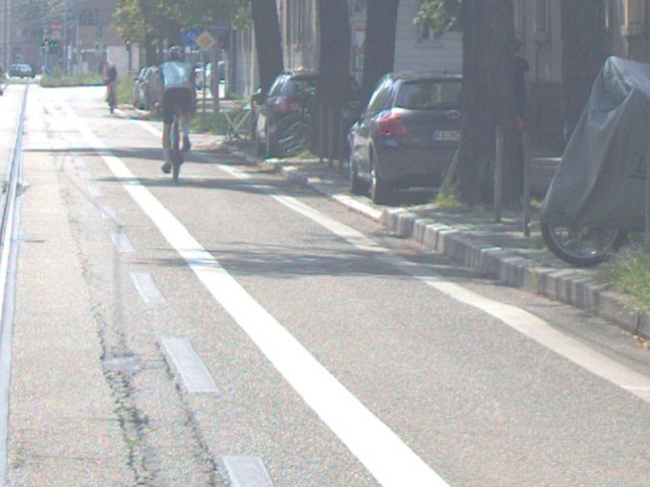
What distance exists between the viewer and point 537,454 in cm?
1415

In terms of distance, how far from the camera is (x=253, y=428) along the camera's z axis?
14635 millimetres

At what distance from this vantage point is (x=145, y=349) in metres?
18.6

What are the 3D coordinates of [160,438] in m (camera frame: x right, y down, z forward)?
(-0.68, 0.80, 14.14)

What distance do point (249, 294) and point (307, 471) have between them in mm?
10452

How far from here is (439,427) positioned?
15032mm

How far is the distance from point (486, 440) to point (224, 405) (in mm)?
1540

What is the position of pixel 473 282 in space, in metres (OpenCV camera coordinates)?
(1.11, 0.29, 25.95)

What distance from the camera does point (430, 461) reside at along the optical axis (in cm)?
1352

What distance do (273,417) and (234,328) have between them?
527cm

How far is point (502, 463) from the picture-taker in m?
13.7

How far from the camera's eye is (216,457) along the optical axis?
44.3 feet

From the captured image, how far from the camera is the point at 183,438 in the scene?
46.4 ft

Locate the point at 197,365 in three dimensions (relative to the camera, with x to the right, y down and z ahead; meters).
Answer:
(-0.66, 0.63, 17.75)

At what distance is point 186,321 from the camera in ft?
67.9
